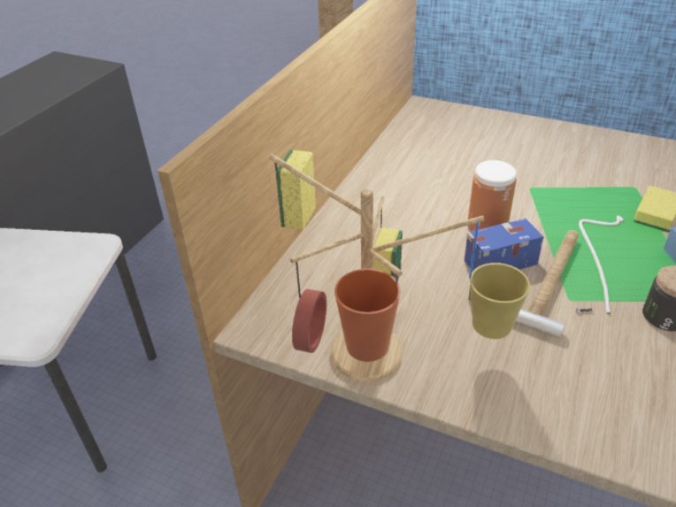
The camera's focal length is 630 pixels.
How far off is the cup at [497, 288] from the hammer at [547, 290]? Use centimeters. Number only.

18

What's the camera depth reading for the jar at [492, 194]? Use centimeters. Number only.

125

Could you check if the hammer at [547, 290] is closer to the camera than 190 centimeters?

yes

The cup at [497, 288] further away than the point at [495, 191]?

no

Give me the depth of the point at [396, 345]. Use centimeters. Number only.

108

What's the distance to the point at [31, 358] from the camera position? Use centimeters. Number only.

133

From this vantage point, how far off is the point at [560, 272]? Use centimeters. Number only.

121

